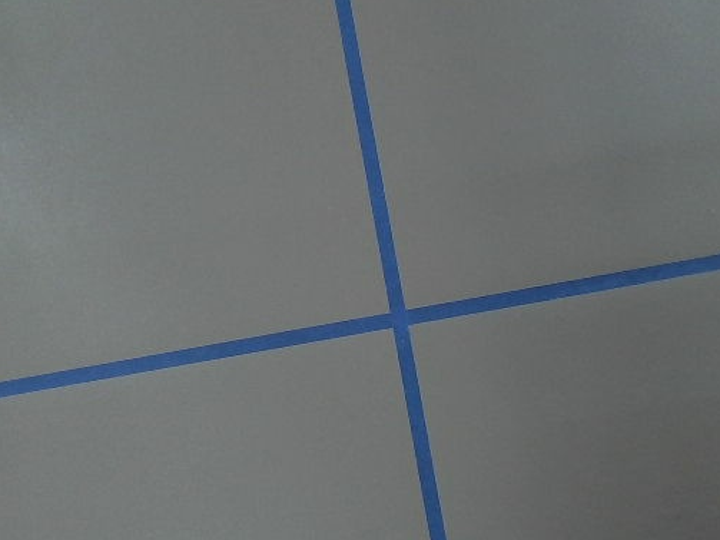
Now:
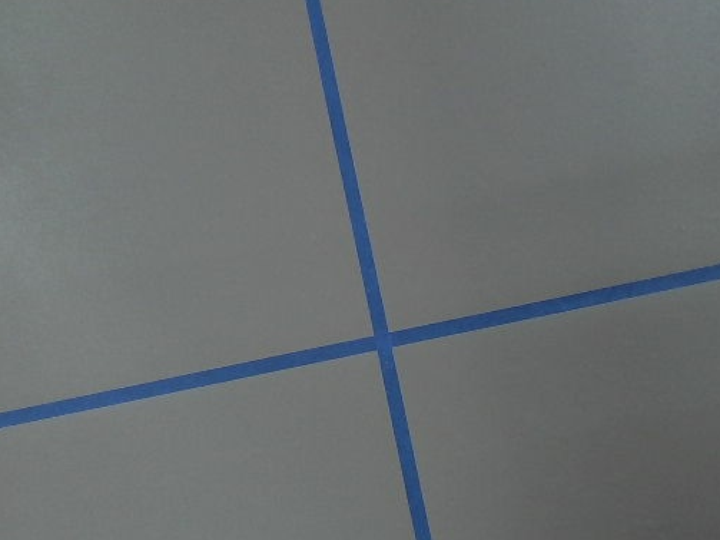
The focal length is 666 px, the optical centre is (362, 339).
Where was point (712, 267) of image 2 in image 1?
out of view
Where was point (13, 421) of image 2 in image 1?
[17, 390]
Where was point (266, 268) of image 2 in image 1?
[281, 240]
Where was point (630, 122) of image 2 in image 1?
[662, 99]
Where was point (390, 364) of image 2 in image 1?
[405, 342]
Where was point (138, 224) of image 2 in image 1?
[149, 190]
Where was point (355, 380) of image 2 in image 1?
[370, 358]
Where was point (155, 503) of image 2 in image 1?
[161, 478]
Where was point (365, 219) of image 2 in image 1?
[384, 192]
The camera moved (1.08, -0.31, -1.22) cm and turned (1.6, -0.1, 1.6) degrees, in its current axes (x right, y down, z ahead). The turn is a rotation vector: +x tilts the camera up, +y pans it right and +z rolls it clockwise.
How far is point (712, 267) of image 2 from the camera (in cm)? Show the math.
In image 1: out of view, so can't triangulate
Depth ≈ 43.2 cm
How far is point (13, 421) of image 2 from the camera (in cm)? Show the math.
In image 1: (17, 390)
Lens distortion: small
Corrected for the turn = (17, 390) rotated by (-1.6, 0.1, -1.6) degrees = (19, 418)
Parallax in x = 19 - 13 = 6 px, too small to triangulate
Depth ≈ 45.2 cm
